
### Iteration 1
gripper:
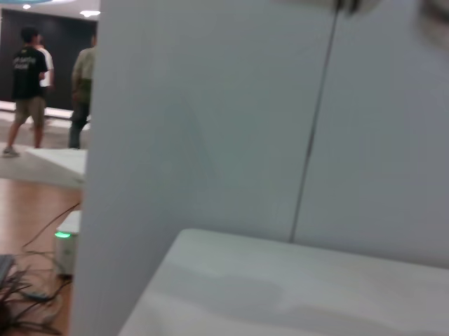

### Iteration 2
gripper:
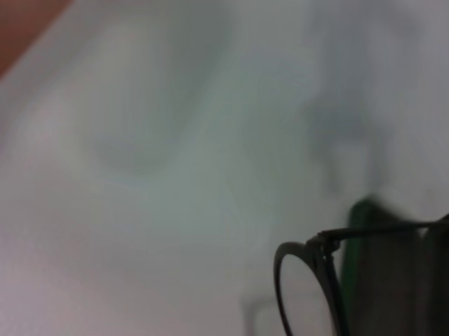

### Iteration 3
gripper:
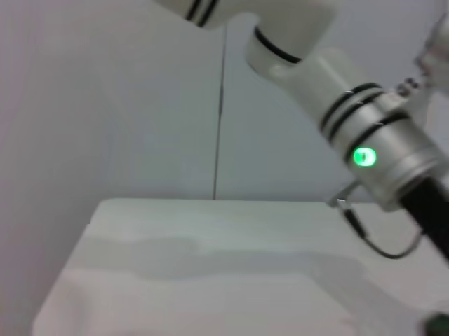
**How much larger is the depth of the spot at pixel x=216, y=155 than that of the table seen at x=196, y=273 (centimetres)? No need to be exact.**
Approximately 26 centimeters.

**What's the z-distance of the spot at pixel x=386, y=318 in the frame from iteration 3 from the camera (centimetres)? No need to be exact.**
Approximately 45 centimeters.

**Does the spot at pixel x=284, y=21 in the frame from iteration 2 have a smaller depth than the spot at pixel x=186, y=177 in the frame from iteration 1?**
Yes.

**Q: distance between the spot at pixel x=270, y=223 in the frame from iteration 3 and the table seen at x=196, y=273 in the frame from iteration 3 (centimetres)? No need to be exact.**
Approximately 21 centimeters.

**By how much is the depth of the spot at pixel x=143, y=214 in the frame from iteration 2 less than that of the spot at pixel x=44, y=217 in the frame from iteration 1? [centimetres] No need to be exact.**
266 centimeters.

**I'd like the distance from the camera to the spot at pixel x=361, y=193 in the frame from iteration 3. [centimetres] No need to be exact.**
Approximately 84 centimeters.

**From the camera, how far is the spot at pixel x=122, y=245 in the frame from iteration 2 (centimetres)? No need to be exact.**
Approximately 26 centimeters.

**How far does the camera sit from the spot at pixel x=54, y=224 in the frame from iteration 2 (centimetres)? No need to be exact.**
Approximately 24 centimeters.

